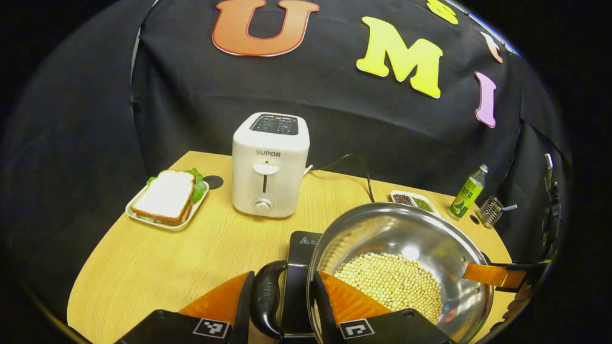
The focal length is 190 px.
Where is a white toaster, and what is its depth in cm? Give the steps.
Pixel: (271, 138)
Edges: (233, 160), (305, 168)
Size in the image = √((305 − 233)² + (168 − 160)²) = 72 px
Real size ≈ 10.8 cm
Distance from the camera = focal length × real size / size in the image = 190 × 10.8 / 72 = 28.5 cm
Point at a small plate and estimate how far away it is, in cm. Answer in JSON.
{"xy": [134, 216], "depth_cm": 23.6}
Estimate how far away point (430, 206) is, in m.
0.44
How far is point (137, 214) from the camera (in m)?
0.23
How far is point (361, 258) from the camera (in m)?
0.21
